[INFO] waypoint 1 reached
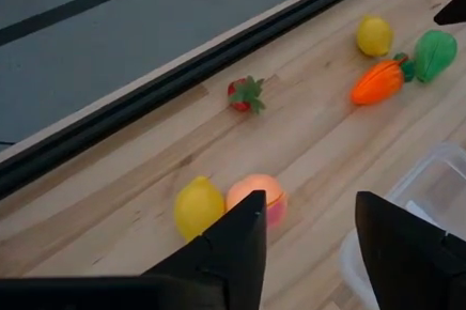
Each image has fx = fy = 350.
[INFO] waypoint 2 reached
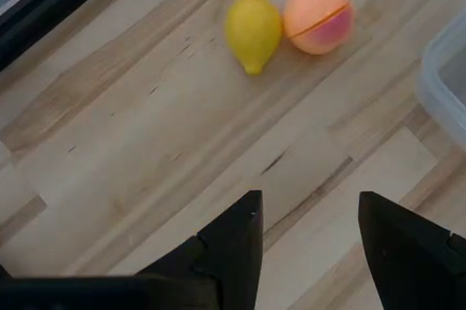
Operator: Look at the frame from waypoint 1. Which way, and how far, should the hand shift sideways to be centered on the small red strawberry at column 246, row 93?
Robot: left by 47 mm
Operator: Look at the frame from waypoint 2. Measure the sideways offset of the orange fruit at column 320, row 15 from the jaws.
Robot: right by 16 mm
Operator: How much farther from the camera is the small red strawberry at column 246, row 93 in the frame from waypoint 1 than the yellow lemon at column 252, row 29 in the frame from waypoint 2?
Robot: 106 mm
